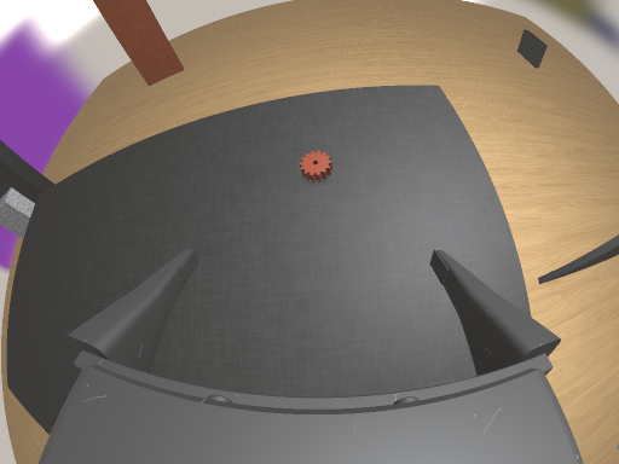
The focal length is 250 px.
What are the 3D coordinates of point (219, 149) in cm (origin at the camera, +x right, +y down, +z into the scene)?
(-14.0, -12.9, 36.1)

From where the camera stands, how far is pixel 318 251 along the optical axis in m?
0.267

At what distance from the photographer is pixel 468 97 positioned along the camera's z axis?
1.390 m

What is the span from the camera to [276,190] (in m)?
0.309

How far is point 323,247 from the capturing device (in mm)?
269

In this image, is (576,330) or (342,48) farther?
(342,48)

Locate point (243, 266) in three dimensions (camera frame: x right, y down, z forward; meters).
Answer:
(-0.074, 0.039, 0.275)

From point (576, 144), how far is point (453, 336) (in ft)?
7.597

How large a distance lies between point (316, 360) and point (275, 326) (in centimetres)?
5.4

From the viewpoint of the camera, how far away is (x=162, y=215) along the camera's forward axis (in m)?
0.328

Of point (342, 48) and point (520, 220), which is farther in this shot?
point (342, 48)

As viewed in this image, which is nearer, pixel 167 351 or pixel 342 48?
pixel 167 351

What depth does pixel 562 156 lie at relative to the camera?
3.542ft

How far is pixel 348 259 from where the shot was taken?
259mm

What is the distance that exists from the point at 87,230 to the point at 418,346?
1.875 ft

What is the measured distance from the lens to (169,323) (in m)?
0.260

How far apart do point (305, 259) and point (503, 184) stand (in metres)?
1.389

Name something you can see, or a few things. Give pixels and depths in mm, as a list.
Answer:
- gear (316, 166): 296 mm
